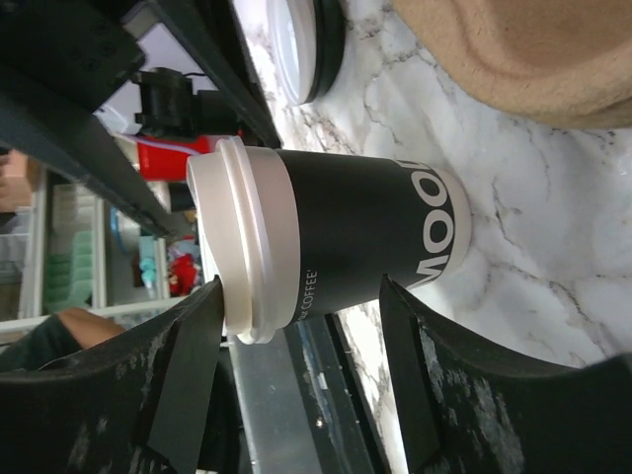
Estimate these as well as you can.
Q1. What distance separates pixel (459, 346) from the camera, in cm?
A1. 8

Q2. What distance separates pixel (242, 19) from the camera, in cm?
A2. 53

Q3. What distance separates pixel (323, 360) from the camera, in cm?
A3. 38

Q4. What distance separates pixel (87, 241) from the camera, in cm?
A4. 221

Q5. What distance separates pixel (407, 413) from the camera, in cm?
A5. 11

